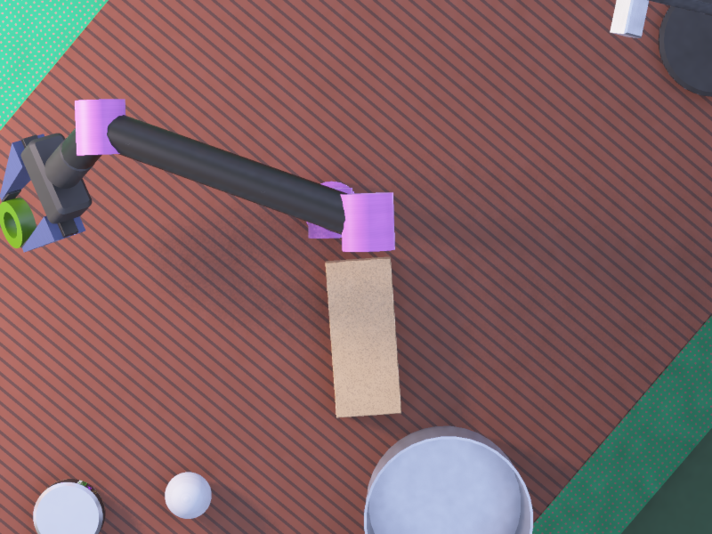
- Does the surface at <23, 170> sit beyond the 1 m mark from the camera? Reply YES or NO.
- YES
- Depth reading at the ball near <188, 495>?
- I'd estimate 2.50 m.
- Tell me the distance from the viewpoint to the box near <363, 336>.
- 2.51 m, roughly.
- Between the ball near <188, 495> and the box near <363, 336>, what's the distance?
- 0.29 m
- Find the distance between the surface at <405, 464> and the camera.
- That's 2.55 m.
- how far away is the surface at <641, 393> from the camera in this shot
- It's roughly 2.55 m from the lens.
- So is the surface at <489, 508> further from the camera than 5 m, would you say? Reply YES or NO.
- NO
